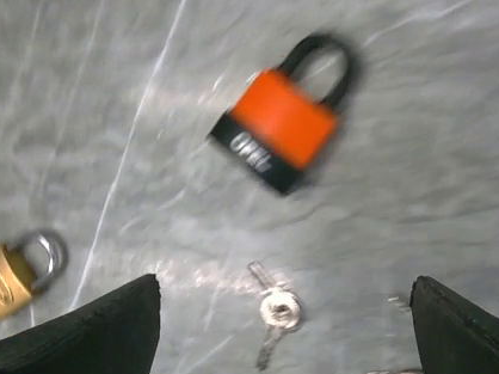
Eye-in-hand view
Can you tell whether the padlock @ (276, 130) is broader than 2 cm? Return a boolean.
true
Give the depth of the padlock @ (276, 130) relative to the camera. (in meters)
0.207 m
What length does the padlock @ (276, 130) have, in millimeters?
71 mm
